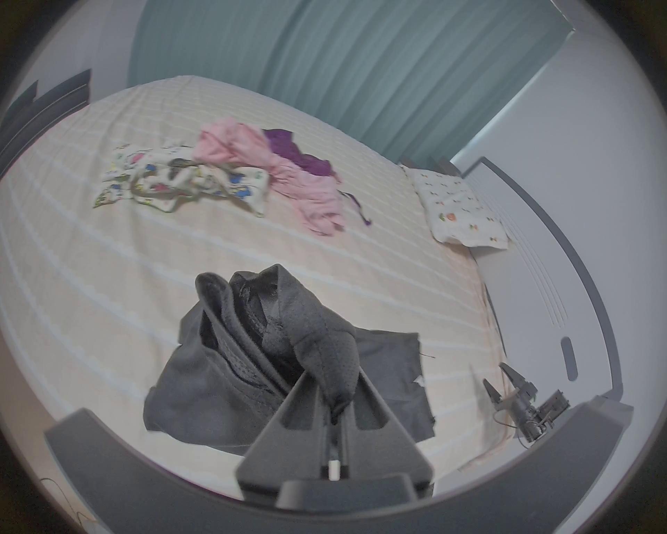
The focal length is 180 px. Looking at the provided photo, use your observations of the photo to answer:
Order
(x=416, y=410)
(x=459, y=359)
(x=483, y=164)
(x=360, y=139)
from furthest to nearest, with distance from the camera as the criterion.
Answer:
1. (x=360, y=139)
2. (x=483, y=164)
3. (x=459, y=359)
4. (x=416, y=410)

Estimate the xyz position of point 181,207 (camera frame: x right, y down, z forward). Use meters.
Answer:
(-0.264, -0.105, 0.249)

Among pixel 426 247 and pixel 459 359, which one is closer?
pixel 459 359

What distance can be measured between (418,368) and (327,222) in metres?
0.349

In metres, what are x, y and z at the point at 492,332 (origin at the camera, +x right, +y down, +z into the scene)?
(0.642, 0.262, 0.550)

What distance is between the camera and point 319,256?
341 millimetres

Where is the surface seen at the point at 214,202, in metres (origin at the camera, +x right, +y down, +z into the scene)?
(-0.218, -0.118, 0.285)

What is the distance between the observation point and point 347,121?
114.5 cm

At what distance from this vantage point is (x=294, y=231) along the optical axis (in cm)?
34.4

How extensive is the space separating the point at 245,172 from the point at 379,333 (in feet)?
1.295

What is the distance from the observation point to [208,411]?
0.131 meters

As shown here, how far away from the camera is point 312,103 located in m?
1.060

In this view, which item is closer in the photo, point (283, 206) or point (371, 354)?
point (371, 354)

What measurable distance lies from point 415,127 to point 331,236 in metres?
1.407

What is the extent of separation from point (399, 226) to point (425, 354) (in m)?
0.395

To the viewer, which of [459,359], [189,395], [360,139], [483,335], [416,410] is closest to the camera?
[189,395]

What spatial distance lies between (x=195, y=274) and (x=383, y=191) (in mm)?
674

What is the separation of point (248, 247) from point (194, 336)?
0.527 ft

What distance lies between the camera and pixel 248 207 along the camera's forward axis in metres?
0.318

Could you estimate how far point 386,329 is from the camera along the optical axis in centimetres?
32.8

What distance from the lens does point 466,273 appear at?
682mm

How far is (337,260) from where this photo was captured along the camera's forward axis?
358 millimetres

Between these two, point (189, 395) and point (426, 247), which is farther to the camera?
point (426, 247)
